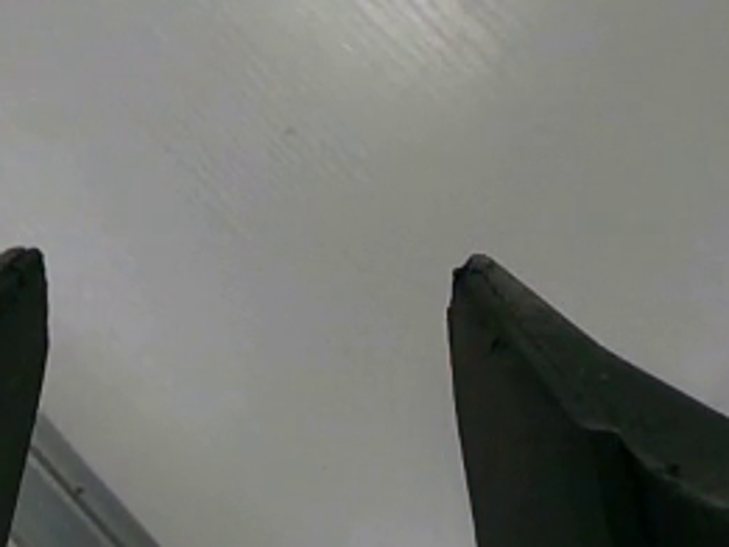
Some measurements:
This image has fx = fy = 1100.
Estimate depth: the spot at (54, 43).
Looks like 15.1in.
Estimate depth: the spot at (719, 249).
Looks like 13.7in.
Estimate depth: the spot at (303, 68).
Looks like 14.5in.
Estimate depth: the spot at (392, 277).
Looks like 14.5in.
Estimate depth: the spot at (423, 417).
Looks like 14.6in.
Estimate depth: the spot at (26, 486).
Looks like 15.9in.
